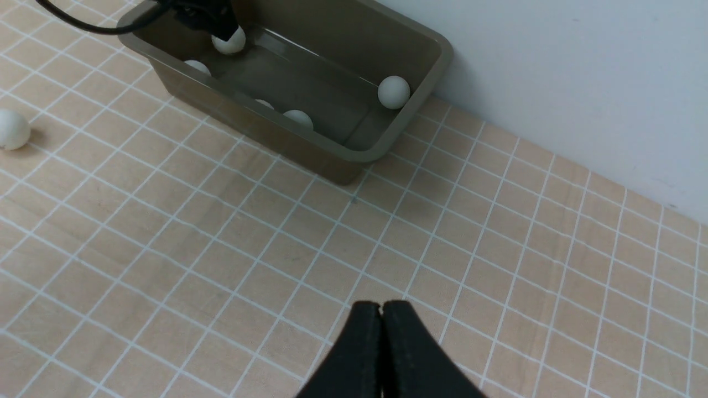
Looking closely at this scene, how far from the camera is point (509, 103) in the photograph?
2.020 ft

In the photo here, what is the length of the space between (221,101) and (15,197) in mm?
213

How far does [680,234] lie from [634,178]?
8.3 centimetres

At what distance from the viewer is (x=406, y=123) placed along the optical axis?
495 mm

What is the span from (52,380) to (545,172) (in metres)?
0.545

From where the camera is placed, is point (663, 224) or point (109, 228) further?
point (663, 224)

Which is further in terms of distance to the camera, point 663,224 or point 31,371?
point 663,224

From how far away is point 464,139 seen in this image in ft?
2.033

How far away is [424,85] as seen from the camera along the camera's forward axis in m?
0.529

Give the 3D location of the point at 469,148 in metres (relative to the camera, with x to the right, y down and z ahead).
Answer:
(0.128, -0.072, 0.613)

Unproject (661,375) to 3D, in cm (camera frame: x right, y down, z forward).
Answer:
(29.0, 16.4, 49.3)

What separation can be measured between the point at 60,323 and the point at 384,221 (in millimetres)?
310

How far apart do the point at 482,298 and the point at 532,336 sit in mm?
59

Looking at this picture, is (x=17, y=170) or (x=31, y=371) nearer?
(x=31, y=371)

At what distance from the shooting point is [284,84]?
0.614 m

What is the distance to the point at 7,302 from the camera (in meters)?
0.426

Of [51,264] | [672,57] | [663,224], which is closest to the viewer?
[51,264]

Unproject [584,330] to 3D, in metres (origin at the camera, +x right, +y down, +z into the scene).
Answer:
(0.219, 0.123, 0.505)

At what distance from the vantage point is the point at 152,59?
0.485 metres

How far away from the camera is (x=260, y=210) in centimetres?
51.6

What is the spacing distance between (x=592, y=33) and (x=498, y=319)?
304 mm

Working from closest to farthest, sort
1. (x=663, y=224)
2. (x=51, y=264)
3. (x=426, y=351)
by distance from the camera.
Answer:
(x=426, y=351), (x=51, y=264), (x=663, y=224)

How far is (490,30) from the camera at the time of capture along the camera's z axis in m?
0.558
